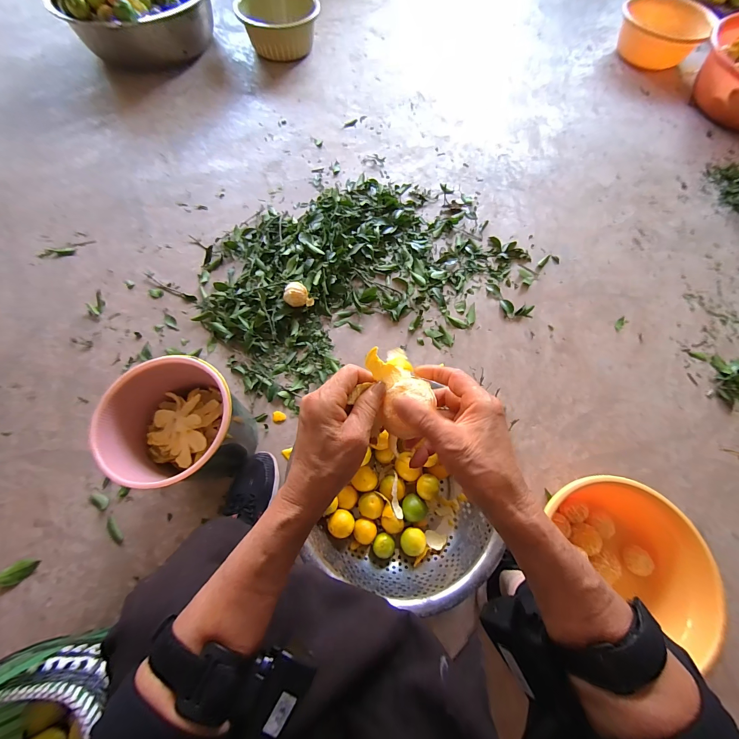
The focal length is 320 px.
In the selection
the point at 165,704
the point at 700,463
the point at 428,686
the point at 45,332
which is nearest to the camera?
the point at 165,704

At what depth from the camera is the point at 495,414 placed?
0.825 ft

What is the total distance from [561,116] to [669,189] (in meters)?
0.467

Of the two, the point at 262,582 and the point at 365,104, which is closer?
the point at 262,582

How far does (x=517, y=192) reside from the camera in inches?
41.54

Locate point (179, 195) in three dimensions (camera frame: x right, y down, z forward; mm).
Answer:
(-612, -562, 1031)

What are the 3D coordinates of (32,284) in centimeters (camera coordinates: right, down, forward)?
(-94.6, -23.7, 89.7)

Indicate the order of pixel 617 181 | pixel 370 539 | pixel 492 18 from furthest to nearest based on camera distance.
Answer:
1. pixel 492 18
2. pixel 617 181
3. pixel 370 539

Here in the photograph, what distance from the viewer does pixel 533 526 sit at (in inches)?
8.84

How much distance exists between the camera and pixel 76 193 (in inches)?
41.29

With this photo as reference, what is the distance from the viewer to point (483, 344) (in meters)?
0.856

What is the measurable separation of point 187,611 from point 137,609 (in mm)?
87

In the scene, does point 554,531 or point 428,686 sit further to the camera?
point 428,686

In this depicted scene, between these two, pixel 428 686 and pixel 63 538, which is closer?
pixel 428 686

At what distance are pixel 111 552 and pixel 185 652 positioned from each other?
0.640 metres

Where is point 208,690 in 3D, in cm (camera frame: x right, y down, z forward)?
(-10.2, 20.3, 20.2)

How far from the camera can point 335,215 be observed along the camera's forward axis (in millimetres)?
984

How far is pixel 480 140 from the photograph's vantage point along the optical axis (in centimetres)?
112.4

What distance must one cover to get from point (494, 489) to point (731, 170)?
1.611 m

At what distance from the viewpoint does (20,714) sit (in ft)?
1.679

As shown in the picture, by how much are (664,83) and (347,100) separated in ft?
4.343

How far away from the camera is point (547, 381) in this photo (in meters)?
0.816

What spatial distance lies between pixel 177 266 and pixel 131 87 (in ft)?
2.881
